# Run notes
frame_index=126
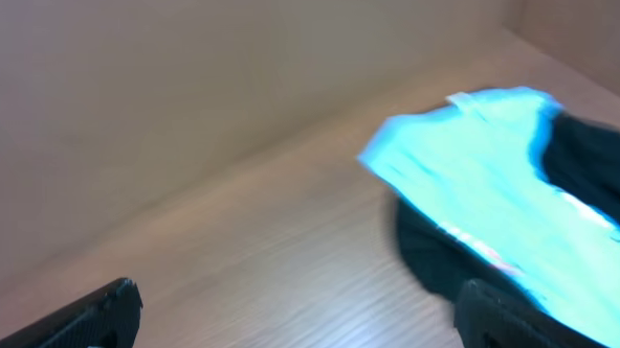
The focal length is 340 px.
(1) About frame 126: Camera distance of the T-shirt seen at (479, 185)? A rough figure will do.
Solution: 428 mm
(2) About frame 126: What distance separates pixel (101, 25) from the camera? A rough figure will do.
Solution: 319 mm
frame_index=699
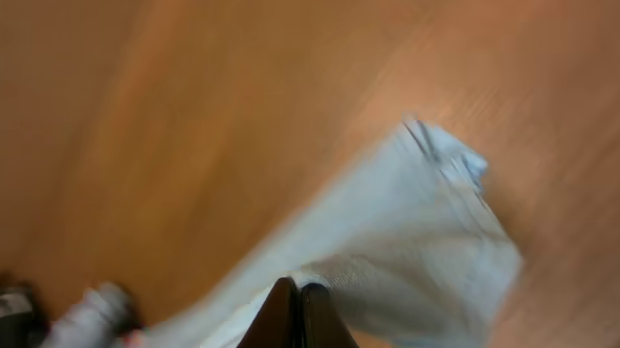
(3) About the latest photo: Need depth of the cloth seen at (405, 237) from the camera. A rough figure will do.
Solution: 302 mm
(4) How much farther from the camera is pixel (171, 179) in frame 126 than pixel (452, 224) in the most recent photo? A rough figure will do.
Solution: 227 mm
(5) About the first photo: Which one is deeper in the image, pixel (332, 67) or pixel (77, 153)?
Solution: pixel (332, 67)
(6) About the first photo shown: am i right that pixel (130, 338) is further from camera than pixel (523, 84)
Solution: no
